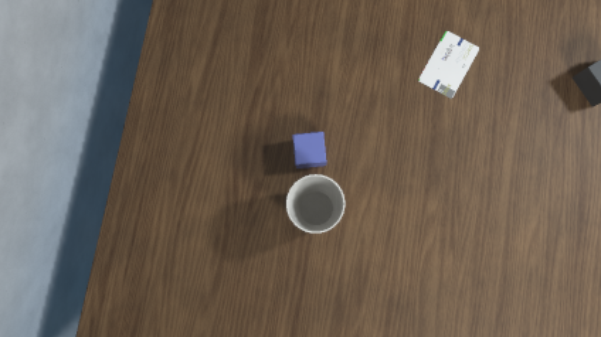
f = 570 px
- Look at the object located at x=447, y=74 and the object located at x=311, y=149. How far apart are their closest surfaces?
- 156 mm
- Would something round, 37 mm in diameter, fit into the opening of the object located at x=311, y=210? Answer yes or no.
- yes
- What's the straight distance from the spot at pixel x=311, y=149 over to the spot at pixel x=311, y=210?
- 86 mm
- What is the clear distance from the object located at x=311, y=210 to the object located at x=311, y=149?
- 25 mm
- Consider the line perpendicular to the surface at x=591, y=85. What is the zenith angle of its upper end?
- 89°
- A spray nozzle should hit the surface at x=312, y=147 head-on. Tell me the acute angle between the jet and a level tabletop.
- 90°
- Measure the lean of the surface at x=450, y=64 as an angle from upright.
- 90°
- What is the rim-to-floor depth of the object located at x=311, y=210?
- 92 mm
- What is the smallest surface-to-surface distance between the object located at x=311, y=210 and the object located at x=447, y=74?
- 202 mm
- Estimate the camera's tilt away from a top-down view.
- 8°
